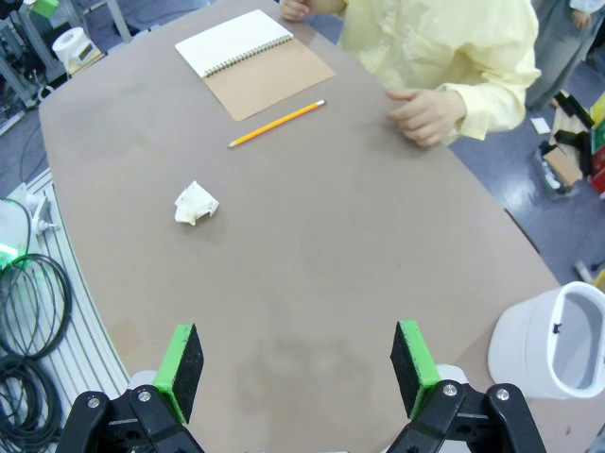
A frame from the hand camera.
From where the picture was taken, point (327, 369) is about 0.404 m away.
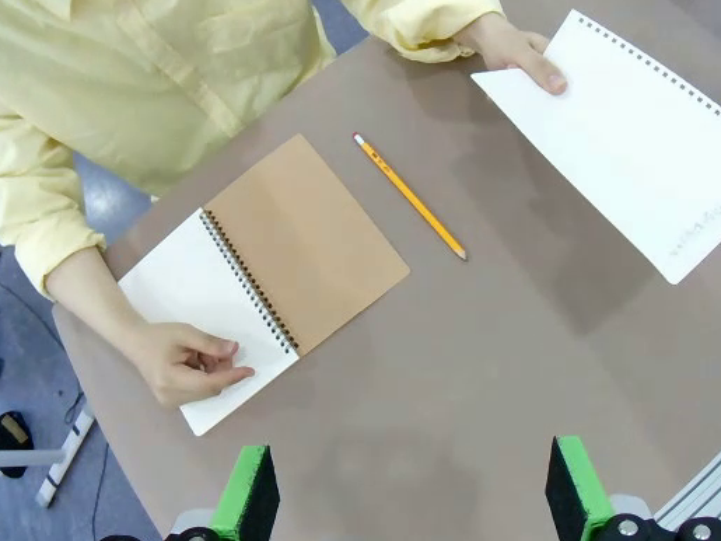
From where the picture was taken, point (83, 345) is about 0.560 m away.
